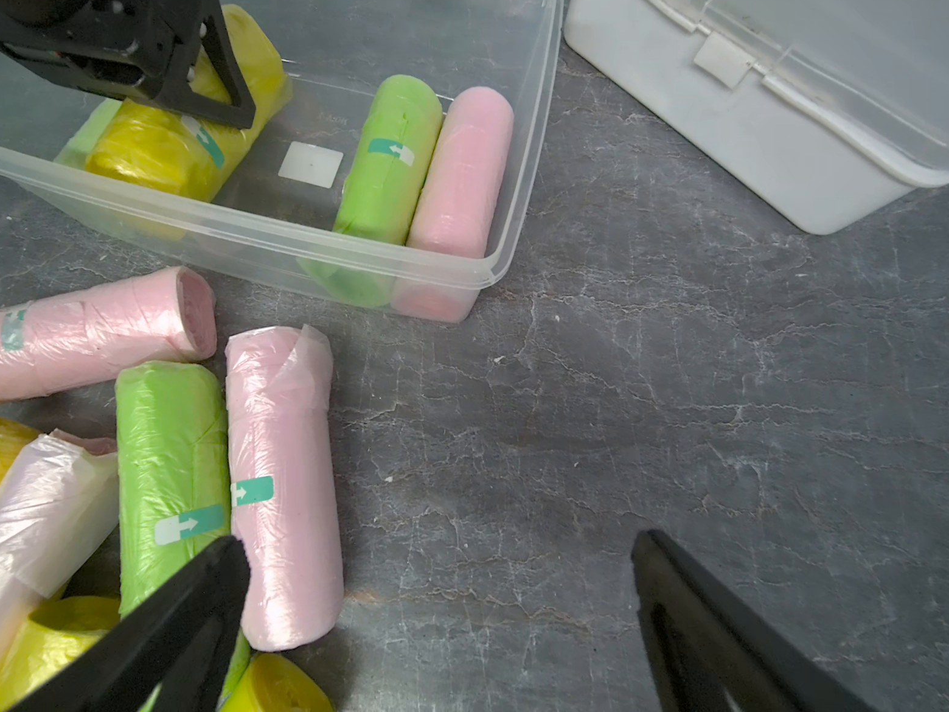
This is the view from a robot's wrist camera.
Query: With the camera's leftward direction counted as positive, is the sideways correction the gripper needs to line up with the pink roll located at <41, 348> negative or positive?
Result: positive
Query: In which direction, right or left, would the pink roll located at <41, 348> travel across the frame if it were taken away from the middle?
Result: left
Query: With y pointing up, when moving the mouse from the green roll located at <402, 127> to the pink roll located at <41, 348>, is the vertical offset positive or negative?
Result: negative
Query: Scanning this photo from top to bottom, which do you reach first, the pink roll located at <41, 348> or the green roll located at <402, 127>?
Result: the green roll
